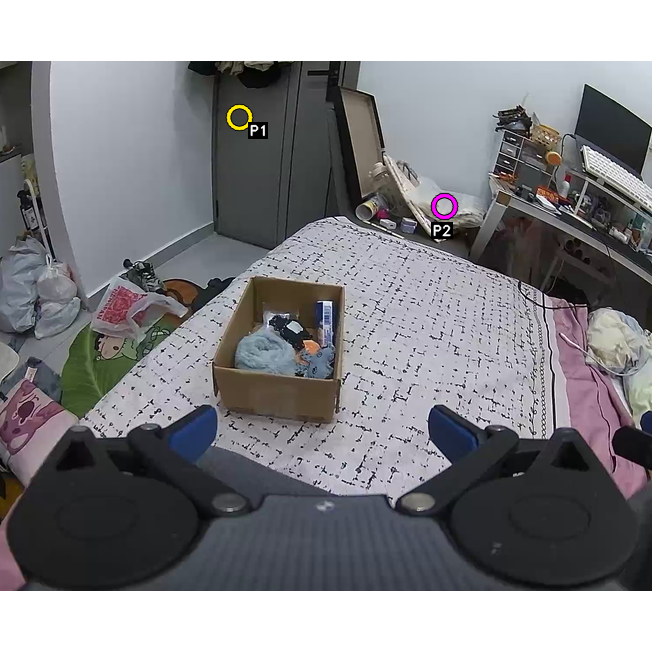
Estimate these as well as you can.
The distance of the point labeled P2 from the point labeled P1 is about 112.0 cm.
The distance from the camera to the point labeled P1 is 135.2 cm.
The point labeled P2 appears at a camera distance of 99.9 cm.
